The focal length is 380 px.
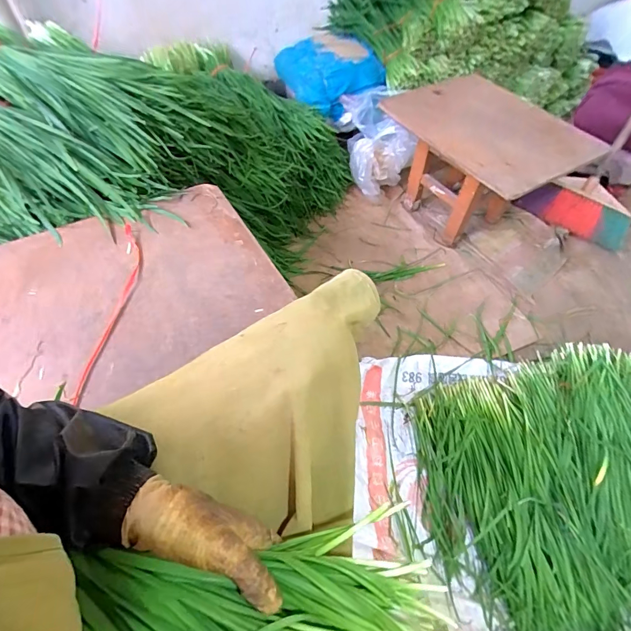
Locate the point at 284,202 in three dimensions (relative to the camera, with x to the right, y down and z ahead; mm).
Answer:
(-79, -292, 980)

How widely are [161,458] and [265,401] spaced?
10.1cm

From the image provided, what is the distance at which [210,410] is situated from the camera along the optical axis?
0.33 metres

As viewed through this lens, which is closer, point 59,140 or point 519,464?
point 59,140

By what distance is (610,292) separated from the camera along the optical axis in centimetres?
110.2

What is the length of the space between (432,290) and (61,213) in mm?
851

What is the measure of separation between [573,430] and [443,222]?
0.68m

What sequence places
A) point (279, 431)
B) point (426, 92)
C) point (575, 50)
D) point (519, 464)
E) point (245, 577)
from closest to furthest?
point (245, 577) < point (279, 431) < point (519, 464) < point (426, 92) < point (575, 50)

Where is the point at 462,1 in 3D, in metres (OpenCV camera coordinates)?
(0.434, -0.925, 1.122)

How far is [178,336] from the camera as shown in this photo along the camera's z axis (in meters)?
0.51

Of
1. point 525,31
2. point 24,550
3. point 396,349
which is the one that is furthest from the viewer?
point 525,31

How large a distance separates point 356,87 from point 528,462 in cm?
110.7

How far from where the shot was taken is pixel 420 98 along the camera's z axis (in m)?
1.07

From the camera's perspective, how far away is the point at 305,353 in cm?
33.8

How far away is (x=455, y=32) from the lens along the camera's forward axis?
1.10 metres

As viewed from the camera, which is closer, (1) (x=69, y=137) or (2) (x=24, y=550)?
(2) (x=24, y=550)

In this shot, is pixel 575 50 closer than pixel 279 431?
No

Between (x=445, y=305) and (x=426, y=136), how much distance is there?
1.708 ft

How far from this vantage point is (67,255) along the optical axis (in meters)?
0.59

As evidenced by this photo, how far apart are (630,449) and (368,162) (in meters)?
0.89

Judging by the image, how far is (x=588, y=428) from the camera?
2.308 feet

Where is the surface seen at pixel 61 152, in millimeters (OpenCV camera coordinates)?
(-409, -263, 613)

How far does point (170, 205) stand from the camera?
64.1 cm
